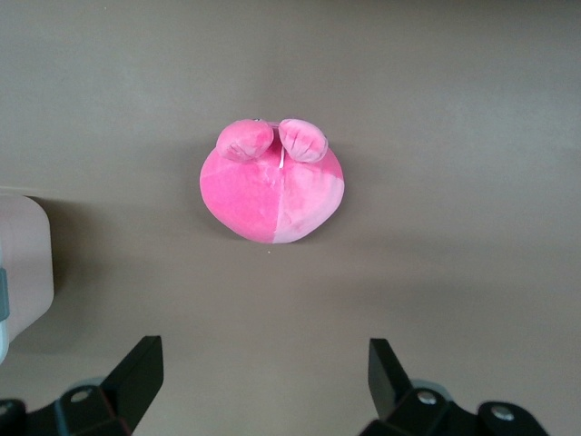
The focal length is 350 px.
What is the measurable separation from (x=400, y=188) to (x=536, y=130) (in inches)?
8.73

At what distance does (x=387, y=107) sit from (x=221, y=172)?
0.888 ft

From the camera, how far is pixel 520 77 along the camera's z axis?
1.687 ft

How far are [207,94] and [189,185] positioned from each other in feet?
0.449

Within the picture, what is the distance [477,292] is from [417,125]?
0.290 meters

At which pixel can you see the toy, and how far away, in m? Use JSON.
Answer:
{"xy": [272, 191], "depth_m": 0.391}

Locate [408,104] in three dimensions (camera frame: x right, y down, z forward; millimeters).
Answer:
(172, -171, 517)

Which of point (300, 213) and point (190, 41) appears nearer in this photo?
point (300, 213)

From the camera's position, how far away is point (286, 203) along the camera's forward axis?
0.396m

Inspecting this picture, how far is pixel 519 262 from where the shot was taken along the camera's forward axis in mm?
565

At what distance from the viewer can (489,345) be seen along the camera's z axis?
0.590 metres

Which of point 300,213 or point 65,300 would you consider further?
point 65,300

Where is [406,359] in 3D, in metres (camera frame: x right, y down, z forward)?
(0.192, 0.236, 0.591)

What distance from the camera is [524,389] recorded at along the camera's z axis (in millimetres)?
606

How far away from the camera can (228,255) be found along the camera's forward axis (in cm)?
55.2

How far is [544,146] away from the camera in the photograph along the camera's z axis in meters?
0.533

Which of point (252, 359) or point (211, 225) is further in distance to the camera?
point (252, 359)

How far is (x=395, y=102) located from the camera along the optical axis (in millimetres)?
516

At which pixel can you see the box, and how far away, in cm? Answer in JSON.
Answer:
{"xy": [24, 262], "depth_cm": 45.7}
